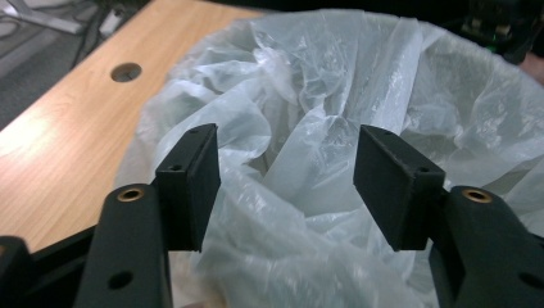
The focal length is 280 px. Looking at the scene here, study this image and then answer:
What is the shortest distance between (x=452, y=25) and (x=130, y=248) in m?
0.379

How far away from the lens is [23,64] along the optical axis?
4.533ft

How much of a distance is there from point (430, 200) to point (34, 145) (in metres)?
0.463

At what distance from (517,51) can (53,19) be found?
2.054 metres

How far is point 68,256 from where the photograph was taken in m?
0.067

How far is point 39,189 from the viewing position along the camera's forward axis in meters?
0.332

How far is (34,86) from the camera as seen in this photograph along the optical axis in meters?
1.305

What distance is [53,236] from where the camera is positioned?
301mm

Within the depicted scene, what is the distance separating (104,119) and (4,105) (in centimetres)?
127.7

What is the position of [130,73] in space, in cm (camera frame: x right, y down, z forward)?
(-23.1, -13.1, 45.2)

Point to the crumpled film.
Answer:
[288, 173]

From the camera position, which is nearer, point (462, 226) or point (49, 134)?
point (462, 226)

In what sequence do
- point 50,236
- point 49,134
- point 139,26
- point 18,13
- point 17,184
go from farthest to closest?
point 18,13 → point 139,26 → point 49,134 → point 17,184 → point 50,236

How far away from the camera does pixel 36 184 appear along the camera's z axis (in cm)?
33.5

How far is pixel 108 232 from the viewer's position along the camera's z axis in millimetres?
62

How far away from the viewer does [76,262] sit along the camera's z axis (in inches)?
2.60

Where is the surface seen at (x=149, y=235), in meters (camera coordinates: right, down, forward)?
(-0.027, 0.018, 0.061)

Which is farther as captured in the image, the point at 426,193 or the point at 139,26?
the point at 139,26
